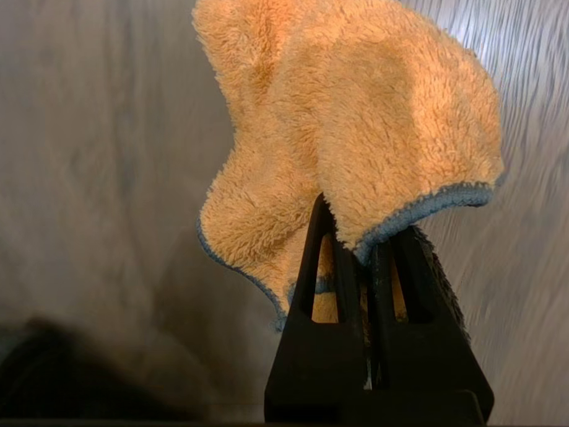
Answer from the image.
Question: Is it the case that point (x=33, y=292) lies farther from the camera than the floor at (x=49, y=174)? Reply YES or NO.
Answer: YES

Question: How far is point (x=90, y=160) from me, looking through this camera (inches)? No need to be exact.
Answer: 16 in

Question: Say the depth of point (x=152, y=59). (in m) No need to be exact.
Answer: 0.36 m

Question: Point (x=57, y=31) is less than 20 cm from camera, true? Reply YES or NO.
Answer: NO

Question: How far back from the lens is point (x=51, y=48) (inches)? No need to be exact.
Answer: 15 in

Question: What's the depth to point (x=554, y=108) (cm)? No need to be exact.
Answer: 30 cm

